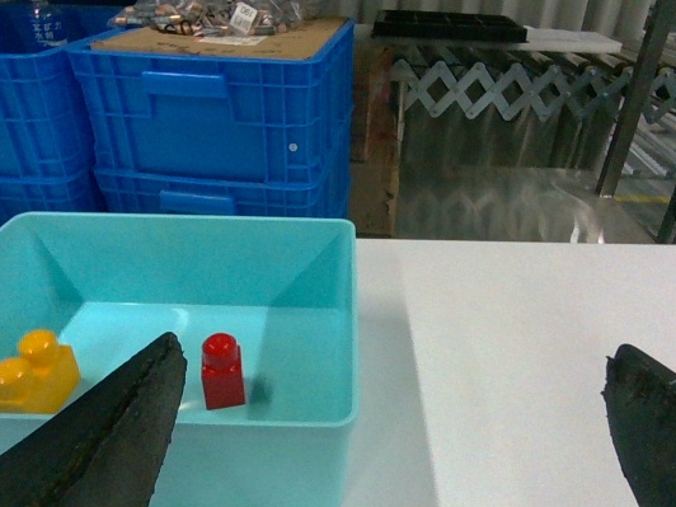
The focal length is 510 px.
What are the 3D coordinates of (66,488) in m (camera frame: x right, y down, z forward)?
(-0.034, 0.030, 0.065)

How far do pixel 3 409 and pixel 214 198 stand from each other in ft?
1.217

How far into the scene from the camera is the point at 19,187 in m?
0.674

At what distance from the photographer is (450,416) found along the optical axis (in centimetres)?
41.2

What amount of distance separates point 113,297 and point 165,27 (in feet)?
1.533

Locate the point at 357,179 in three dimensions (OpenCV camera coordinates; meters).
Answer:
(0.042, -0.158, 1.099)

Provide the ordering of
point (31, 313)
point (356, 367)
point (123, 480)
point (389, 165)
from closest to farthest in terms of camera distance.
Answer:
point (123, 480) → point (356, 367) → point (31, 313) → point (389, 165)

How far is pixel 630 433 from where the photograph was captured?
9.0 centimetres

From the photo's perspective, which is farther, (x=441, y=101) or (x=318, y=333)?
(x=441, y=101)

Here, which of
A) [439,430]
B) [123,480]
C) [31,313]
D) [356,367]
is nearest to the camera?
[123,480]

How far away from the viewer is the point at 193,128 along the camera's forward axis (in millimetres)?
648

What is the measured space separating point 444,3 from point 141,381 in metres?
2.148

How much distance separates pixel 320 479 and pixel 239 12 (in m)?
0.707

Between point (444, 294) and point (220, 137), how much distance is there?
1.117 feet

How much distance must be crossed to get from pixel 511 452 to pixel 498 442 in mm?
11

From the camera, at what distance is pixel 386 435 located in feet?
1.296

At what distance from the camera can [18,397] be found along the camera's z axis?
1.177 ft

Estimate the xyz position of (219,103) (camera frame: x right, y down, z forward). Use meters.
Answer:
(-0.146, -0.184, 0.624)

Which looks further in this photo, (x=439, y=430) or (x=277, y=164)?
(x=277, y=164)

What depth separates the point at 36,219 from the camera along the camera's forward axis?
1.553 feet

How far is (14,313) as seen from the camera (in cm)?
45.6

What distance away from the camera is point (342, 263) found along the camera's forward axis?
0.482 meters

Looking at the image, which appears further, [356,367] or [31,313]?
[31,313]
